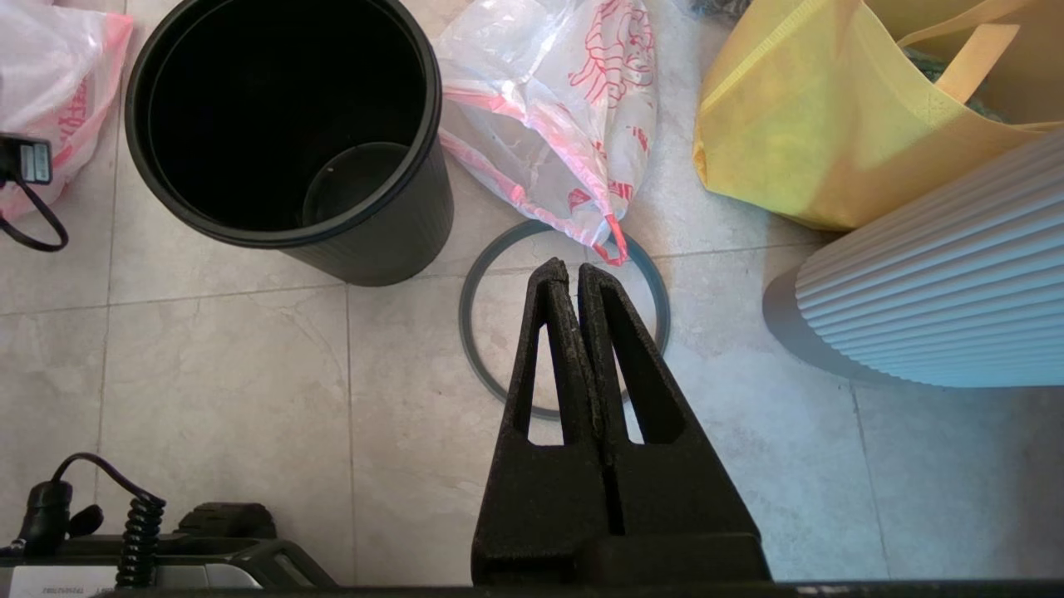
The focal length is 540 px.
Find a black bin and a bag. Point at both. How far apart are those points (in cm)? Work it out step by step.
Black bin: at (286, 94), depth: about 57.1 cm
Bag: at (833, 135), depth: about 50.8 cm
Difference across the image: about 55.3 cm
Depth difference = 57.1 - 50.8 = 6.3 cm
Distance = sqrt(difference across the image^2 + depth difference^2) = sqrt(55.3^2 + 6.3^2) = 55.7 cm
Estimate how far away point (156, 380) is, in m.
0.655
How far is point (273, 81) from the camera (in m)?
0.549
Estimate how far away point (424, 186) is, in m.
0.481
